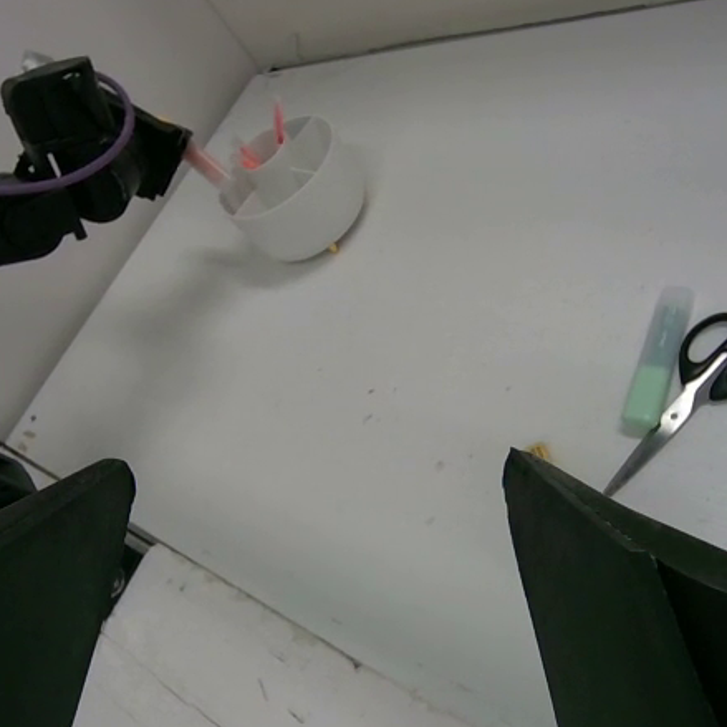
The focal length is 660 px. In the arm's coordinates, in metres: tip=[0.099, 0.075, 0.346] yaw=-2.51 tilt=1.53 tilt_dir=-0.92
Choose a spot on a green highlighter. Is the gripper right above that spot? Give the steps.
Green highlighter: at (651, 386)
Spot straight below the gripper: (616, 714)
Gap right in the image ≈ 0.077 m
Gap up in the image ≈ 0.198 m
Image right, in the arm's axes = (cos(yaw), sin(yaw)) = (cos(-2.51), sin(-2.51)) = (-0.807, -0.590)
Image up, in the arm's axes = (-sin(yaw), cos(yaw)) = (0.590, -0.807)
Move = gap right * image right + gap up * image up = 0.077 * (-0.807, -0.590) + 0.198 * (0.590, -0.807) = (0.055, -0.205) m
Goal = tip + move = (0.099, 0.075) + (0.055, -0.205) = (0.154, -0.130) m
Length of the move = sqrt(0.055^2 + (-0.205)^2) = 0.212 m
Lined up (within 0.02 m)? 0.212 >= 0.02, so no
